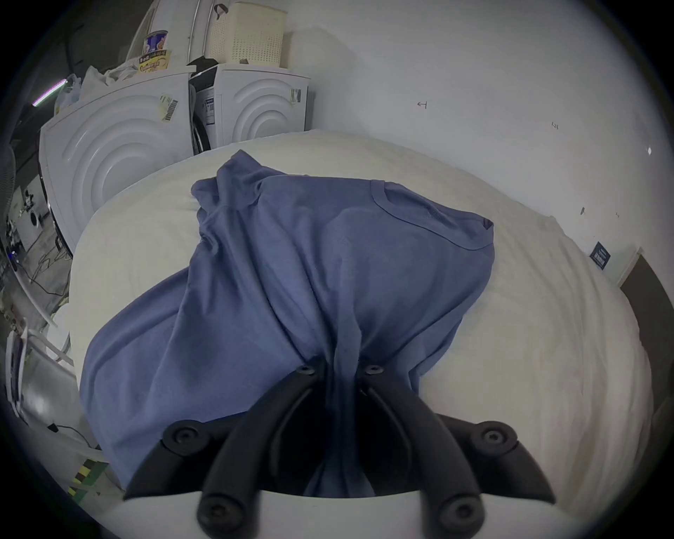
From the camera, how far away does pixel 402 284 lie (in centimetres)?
14.8

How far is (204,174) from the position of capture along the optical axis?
0.989ft

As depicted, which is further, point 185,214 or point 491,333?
point 185,214

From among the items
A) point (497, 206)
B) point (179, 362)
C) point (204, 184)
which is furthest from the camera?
point (497, 206)

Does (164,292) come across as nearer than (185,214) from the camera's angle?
Yes

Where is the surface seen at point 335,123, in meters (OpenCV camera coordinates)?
(-0.014, -0.853, 0.962)

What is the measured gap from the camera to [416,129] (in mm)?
774

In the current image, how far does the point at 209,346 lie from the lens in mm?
103

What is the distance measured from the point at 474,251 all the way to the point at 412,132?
91.5 centimetres

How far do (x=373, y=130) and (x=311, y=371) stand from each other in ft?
3.756

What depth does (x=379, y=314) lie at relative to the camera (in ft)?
0.427

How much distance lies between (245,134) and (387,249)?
0.854 metres

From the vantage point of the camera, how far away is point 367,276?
0.148 meters

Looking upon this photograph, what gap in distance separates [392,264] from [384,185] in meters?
0.141

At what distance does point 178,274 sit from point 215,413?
11.3 centimetres

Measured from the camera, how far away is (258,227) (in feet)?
0.582

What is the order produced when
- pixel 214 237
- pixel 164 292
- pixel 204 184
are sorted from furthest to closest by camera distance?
pixel 204 184
pixel 214 237
pixel 164 292

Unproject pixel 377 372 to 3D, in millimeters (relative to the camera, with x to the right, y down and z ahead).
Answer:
(19, 49, 88)

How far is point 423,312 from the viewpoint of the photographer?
0.137 m

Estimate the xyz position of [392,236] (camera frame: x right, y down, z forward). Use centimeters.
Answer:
(5.3, -3.3, 18.7)

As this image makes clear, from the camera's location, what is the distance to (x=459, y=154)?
2.406ft

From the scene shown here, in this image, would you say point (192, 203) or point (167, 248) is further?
point (192, 203)

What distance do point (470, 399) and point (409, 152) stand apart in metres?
0.829
